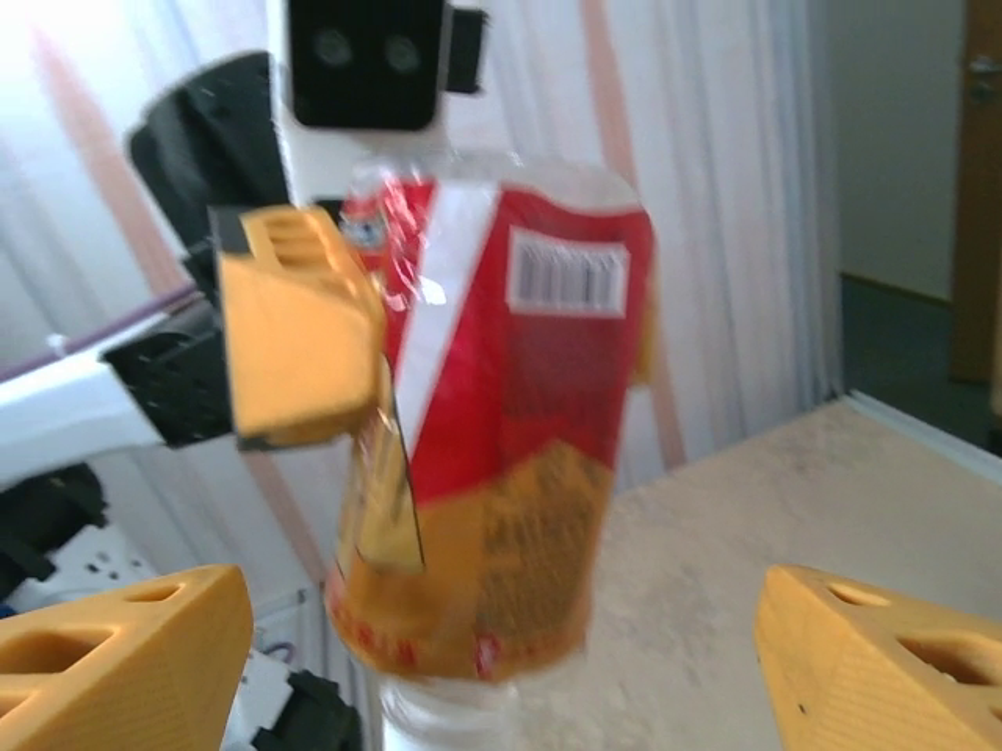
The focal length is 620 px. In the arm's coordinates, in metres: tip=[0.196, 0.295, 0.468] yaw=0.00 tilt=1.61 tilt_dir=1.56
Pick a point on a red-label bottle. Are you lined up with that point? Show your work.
Red-label bottle: pixel (501, 407)
Spot straight below the gripper: below the picture
Gap right in the picture: about 0.006 m
Gap up in the picture: about 0.018 m
Picture right, in the arm's axes = (cos(yaw), sin(yaw)) = (cos(0.00), sin(0.00)) = (1.000, 0.000)
Picture up, in the arm's axes = (-sin(yaw), cos(yaw)) = (0.000, 1.000)
Move = gap right * picture right + gap up * picture up = 0.006 * (1.000, 0.000) + 0.018 * (0.000, 1.000) = (0.006, 0.018) m
New position = tip + move = (0.196, 0.295) + (0.006, 0.018) = (0.202, 0.313) m
Distance to move = sqrt(0.006^2 + 0.018^2) = 0.019 m
Lined up (within 0.02 m)? 0.019 < 0.02, so yes
